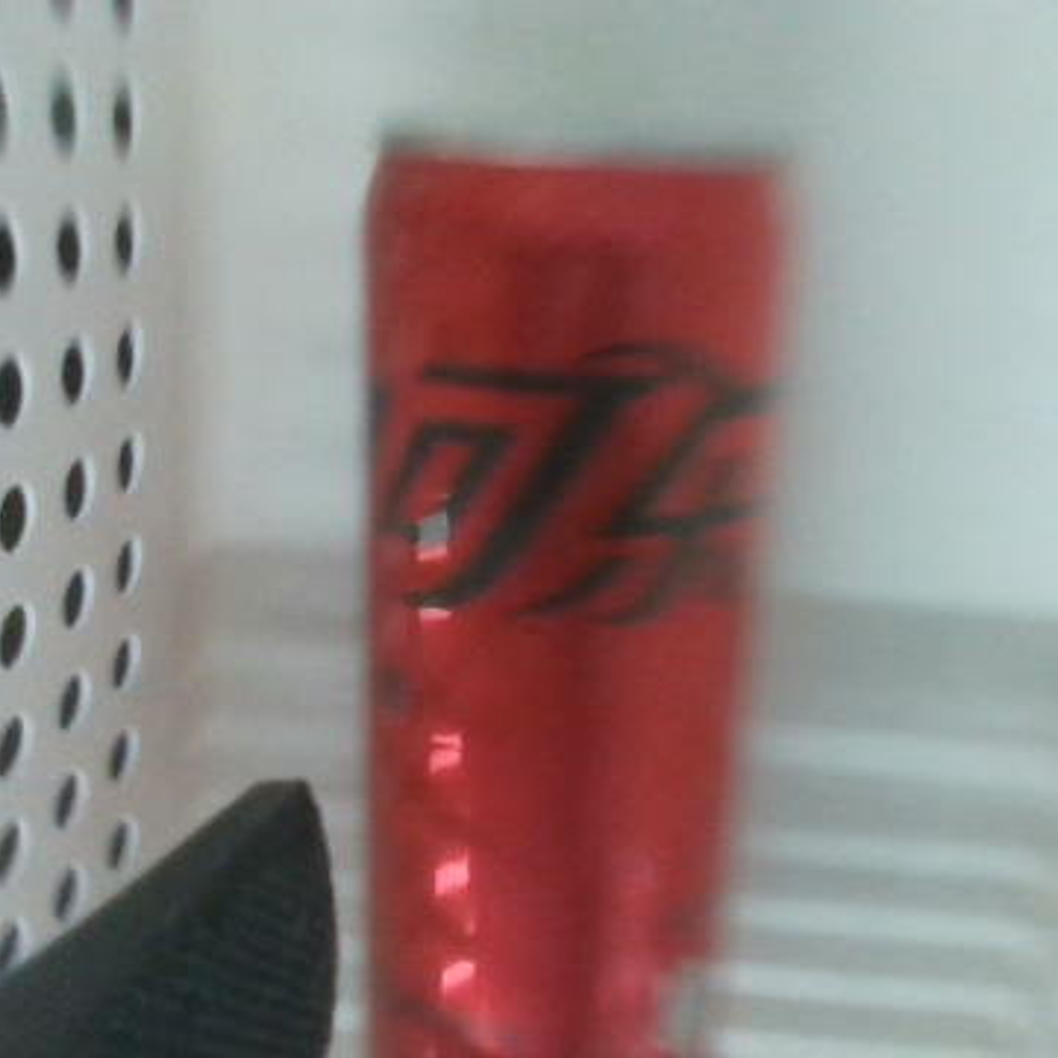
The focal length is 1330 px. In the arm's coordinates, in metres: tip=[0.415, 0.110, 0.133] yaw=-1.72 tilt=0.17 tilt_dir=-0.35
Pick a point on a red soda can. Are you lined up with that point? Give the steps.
Red soda can: at (574, 589)
Where the gripper would land: (708, 584)
Offset right in the image ≈ -0.020 m
Offset up in the image ≈ 0.011 m
Image right, in the arm's axes = (cos(yaw), sin(yaw)) = (cos(-1.72), sin(-1.72)) = (-0.149, -0.989)
Image up, in the arm's axes = (-sin(yaw), cos(yaw)) = (0.989, -0.149)
Move = offset right * image right + offset up * image up = -0.020 * (-0.149, -0.989) + 0.011 * (0.989, -0.149) = (0.014, 0.018) m
New position = tip + move = (0.415, 0.110) + (0.014, 0.018) = (0.429, 0.128) m
Distance to move = sqrt(0.014^2 + 0.018^2) = 0.023 m
Lined up (within 0.02 m)? 0.023 >= 0.02, so no
